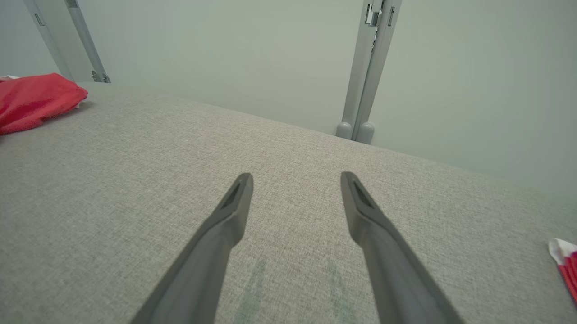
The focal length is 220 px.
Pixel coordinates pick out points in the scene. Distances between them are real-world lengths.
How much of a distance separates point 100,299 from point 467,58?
614 millimetres

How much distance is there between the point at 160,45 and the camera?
2.194ft

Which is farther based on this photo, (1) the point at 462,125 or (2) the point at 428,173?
(1) the point at 462,125

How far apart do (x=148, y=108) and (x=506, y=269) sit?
1.418ft

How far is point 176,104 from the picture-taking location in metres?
0.35

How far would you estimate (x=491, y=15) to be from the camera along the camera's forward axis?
37.0 cm

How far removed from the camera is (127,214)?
0.548 ft

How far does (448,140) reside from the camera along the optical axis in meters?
0.52

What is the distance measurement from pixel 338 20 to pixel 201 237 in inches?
20.47

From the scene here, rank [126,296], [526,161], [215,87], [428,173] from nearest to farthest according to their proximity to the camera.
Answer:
[126,296]
[428,173]
[526,161]
[215,87]

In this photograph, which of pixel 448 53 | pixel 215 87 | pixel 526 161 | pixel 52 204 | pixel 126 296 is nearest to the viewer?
pixel 126 296

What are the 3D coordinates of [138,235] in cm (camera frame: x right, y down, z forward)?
(-10.5, 5.2, 15.3)

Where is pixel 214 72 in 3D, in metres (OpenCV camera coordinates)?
(-0.218, -0.265, 0.649)

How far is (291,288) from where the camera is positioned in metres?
0.13

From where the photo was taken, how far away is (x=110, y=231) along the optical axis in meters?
0.15

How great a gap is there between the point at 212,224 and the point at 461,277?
0.16 meters

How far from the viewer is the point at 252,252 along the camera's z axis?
148mm

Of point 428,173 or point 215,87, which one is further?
point 215,87

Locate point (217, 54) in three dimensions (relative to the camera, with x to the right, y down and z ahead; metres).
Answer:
(-0.198, -0.300, 0.612)

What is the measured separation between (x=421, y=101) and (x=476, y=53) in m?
0.13

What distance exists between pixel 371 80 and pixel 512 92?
0.894ft

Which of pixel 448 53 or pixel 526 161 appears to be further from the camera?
pixel 526 161

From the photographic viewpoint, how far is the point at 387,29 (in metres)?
0.44
